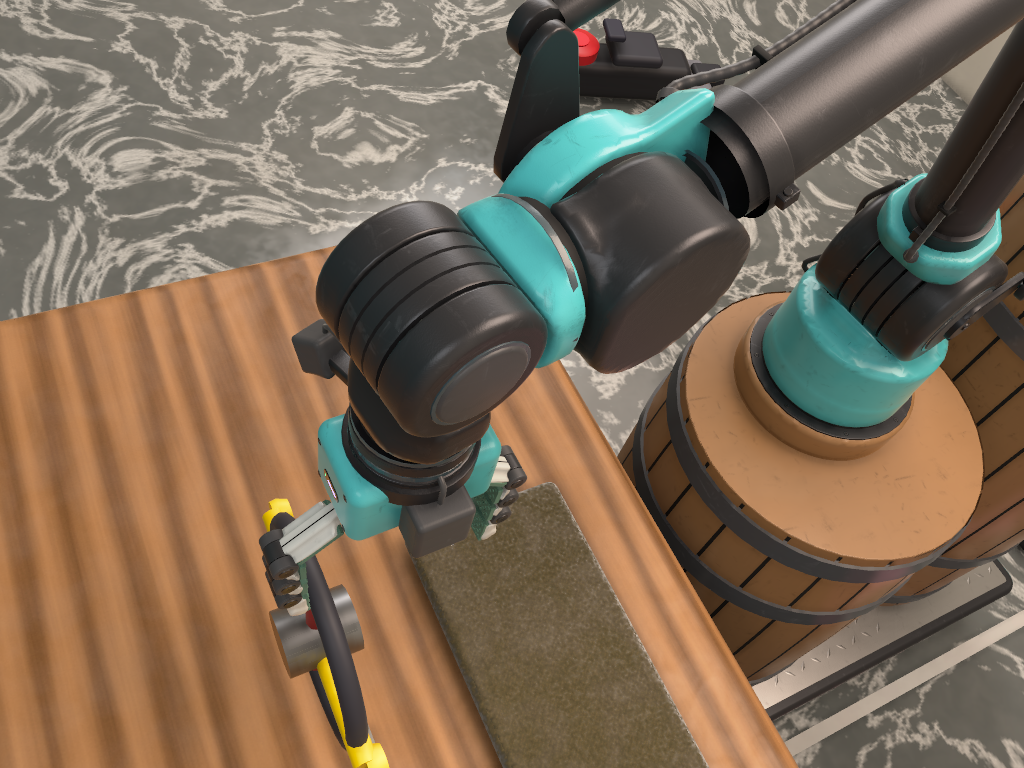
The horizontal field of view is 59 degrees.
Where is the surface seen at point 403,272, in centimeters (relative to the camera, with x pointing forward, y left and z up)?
(34.2, 4.1, 4.3)

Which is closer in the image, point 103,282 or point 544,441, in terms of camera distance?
point 544,441

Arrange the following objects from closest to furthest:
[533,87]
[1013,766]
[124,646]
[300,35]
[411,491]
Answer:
[533,87] → [411,491] → [124,646] → [1013,766] → [300,35]

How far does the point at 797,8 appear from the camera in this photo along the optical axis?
2885mm

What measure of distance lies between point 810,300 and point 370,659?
0.560m

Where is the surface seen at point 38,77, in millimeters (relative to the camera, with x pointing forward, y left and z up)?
(2115, 1117, 723)

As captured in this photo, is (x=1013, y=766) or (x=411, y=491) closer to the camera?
(x=411, y=491)

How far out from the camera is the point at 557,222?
0.369 metres

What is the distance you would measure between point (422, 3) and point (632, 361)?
7.857ft

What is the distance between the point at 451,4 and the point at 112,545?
213.8cm

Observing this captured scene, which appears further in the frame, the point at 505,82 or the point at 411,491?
the point at 505,82

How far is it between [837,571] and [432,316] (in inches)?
29.20

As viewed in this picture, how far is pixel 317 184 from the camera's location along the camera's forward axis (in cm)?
208.5

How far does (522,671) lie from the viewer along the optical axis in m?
0.809

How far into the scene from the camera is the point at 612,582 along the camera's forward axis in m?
0.900

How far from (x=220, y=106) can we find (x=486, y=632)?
1757 mm

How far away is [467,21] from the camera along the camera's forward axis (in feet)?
8.314

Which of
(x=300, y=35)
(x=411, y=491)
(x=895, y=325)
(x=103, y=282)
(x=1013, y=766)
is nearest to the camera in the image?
(x=411, y=491)

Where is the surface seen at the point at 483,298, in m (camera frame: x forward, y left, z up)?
(0.337, 0.011, 0.032)

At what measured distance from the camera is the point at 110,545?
0.831 m

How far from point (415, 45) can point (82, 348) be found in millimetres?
1744

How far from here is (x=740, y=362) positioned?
1.009 m

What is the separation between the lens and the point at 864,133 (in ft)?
8.453
